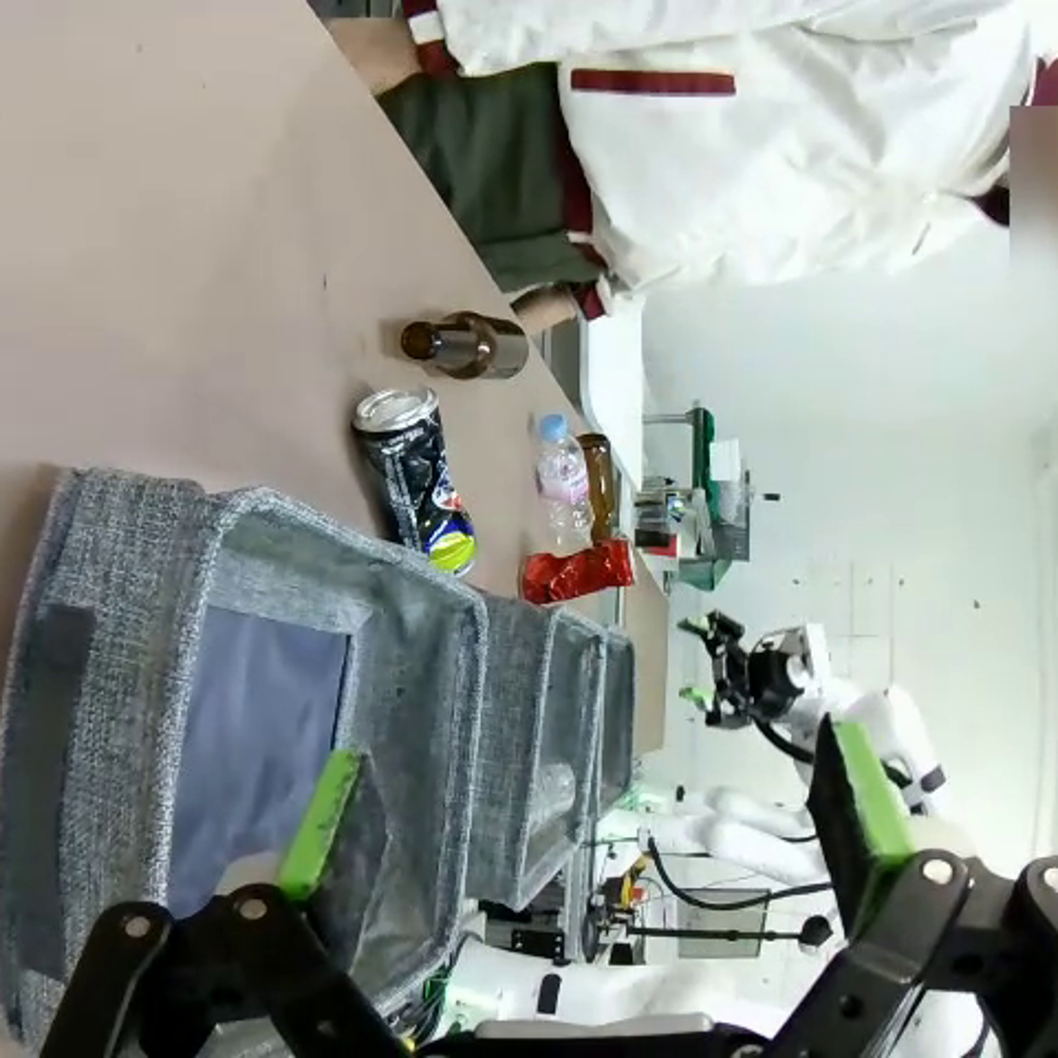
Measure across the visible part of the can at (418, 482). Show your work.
Real size ≈ 4.5 cm
Opposite edges: (383, 493), (449, 474)
Size in the image = √((449 − 383)² + (493 − 474)²) = 69 px
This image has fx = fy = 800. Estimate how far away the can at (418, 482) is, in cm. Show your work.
Distance = focal length × real size ÷ size in the image = 800 × 4.5 ÷ 69 = 52.2 cm
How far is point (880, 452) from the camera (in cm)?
346.4
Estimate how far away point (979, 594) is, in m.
3.203
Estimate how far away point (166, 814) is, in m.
0.212
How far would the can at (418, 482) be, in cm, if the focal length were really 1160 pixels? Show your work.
Distance = focal length × real size ÷ size in the image = 1160 × 4.5 ÷ 69 = 75.7 cm
